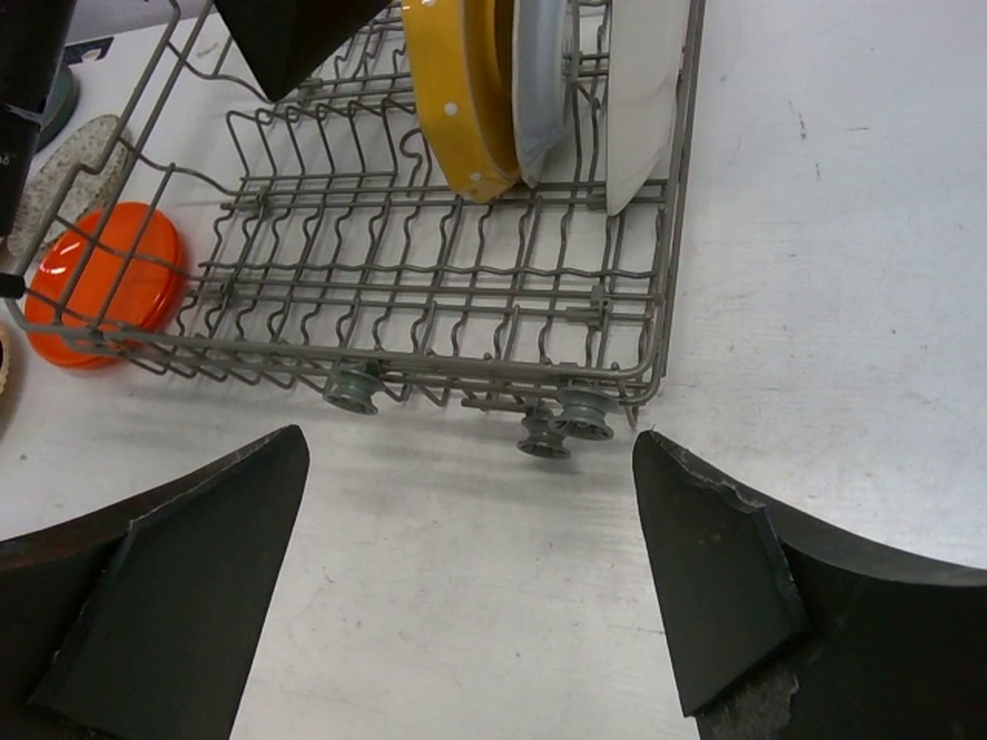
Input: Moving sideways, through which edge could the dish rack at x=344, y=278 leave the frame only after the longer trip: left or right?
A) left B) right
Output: B
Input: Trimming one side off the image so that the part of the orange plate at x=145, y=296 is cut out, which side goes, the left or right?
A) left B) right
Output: A
